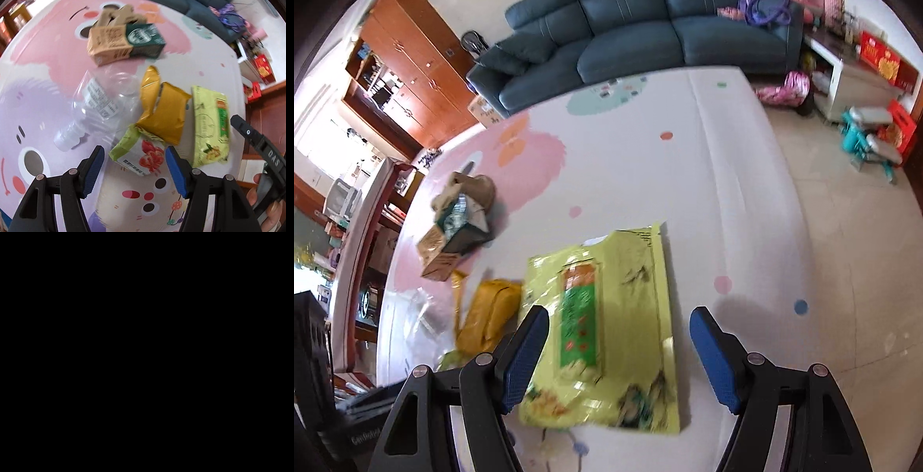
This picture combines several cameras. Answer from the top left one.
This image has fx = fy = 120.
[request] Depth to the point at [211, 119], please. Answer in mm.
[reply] It's about 196 mm away.
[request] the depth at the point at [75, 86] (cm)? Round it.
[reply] 15 cm.
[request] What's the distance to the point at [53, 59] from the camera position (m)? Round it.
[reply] About 0.15 m.
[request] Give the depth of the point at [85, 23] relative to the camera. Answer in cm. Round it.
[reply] 17 cm, roughly.
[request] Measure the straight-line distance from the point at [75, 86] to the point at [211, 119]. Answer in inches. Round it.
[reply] It's about 9 in.
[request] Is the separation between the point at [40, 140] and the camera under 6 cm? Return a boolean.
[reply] false
